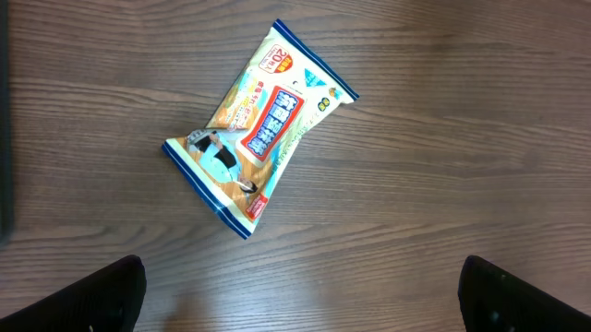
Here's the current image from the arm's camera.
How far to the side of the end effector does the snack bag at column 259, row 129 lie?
1.7 inches to the left.
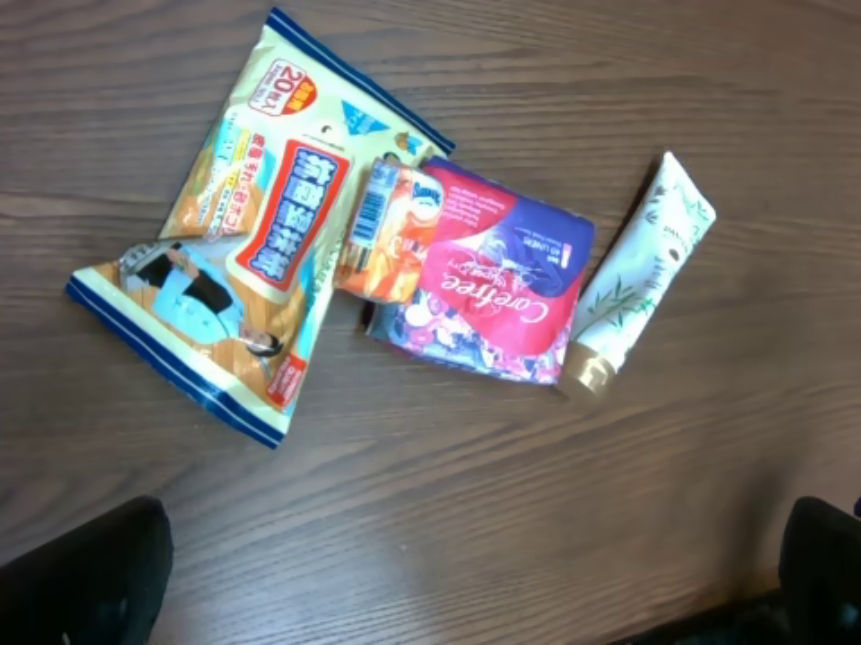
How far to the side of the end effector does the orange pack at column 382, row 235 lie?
1.7 inches to the left.
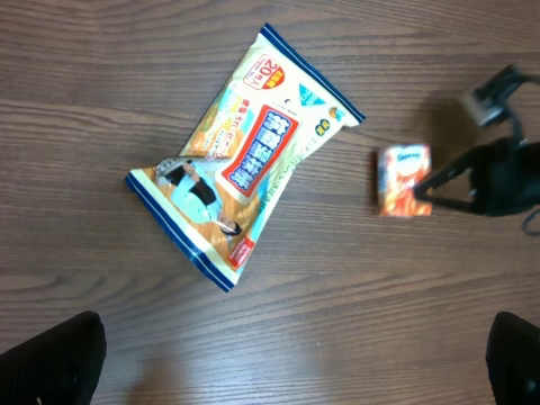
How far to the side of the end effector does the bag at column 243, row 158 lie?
1.7 inches to the left.
